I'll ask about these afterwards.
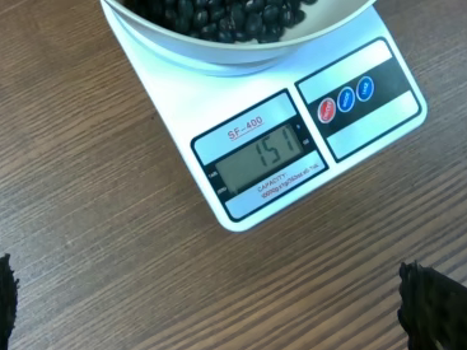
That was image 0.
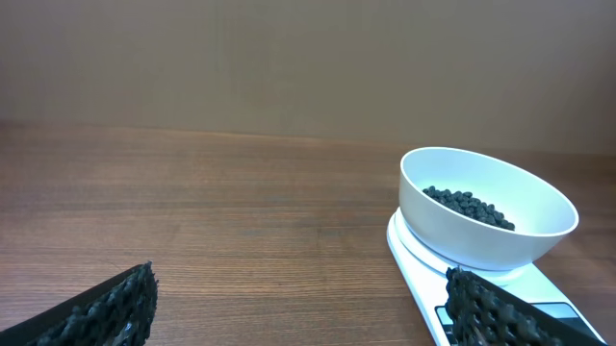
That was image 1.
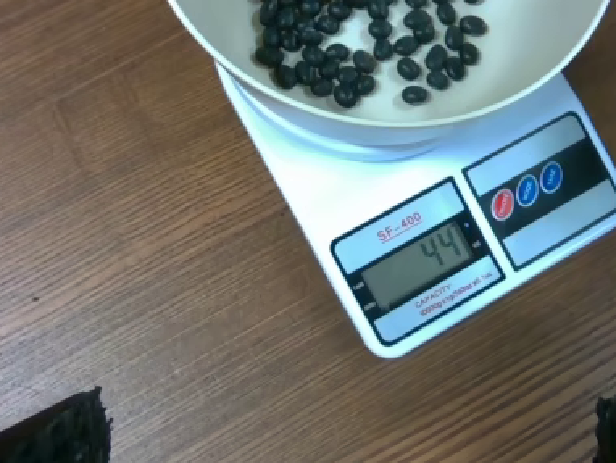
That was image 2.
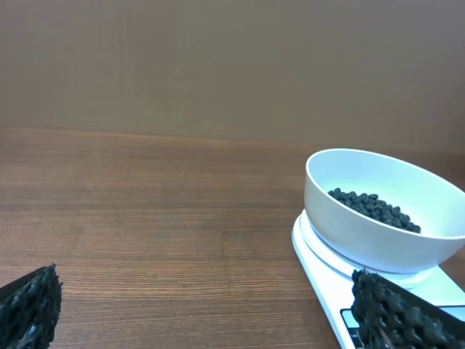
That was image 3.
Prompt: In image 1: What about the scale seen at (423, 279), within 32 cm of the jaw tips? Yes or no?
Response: yes

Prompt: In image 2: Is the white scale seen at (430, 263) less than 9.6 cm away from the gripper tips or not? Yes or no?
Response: no

